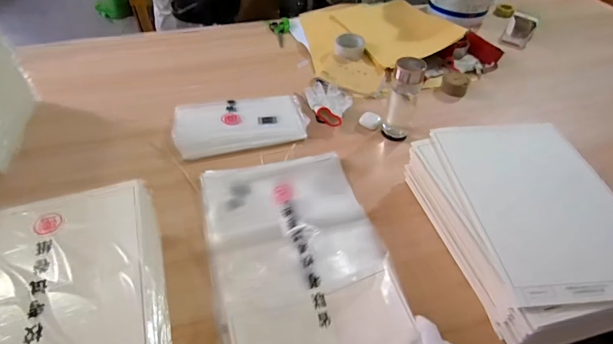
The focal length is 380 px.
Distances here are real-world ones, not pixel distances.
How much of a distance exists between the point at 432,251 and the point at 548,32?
1.59 m

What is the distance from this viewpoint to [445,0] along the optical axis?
1.31 metres

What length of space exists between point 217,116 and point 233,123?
45 millimetres

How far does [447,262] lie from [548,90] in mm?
1683

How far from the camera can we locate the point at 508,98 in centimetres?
100.8

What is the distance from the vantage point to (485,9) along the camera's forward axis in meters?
1.32

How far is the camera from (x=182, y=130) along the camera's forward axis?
87.5 cm

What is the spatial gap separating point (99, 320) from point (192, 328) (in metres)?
0.17

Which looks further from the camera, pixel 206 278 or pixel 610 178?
pixel 610 178

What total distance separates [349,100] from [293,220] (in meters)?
0.42

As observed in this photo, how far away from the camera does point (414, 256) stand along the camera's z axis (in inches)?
27.78

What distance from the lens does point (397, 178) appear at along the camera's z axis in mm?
829

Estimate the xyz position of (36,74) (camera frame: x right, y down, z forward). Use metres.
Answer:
(-0.702, -0.254, 0.983)

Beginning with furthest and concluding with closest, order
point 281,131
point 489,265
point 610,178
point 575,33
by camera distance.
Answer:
point 610,178 → point 575,33 → point 281,131 → point 489,265

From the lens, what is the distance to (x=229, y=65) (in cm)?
120.5

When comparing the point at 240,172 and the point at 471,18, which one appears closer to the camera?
the point at 240,172

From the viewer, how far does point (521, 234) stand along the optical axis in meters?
0.66

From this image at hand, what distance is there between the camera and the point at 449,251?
2.230 ft

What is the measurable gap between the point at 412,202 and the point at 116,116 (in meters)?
0.84

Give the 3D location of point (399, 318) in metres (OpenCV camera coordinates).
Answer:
(0.131, 0.208, 0.536)

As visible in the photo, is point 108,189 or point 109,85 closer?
point 108,189

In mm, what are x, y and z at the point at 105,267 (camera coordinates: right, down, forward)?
(-263, 125, 493)

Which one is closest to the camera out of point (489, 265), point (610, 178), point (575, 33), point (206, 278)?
point (489, 265)
